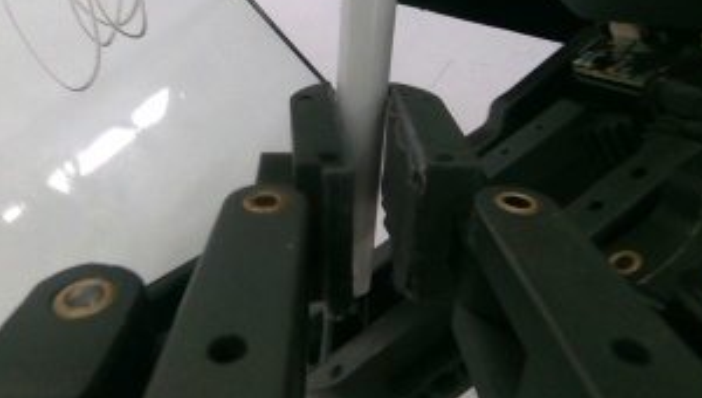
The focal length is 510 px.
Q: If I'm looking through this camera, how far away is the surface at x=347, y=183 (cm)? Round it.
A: 9 centimetres
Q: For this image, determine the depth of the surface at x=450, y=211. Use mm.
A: 88 millimetres
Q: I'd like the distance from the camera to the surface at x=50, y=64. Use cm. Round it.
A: 20 centimetres
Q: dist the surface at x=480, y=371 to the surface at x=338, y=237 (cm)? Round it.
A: 3 centimetres
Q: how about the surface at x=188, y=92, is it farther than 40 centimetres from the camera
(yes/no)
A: no
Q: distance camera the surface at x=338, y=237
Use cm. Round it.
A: 9 centimetres
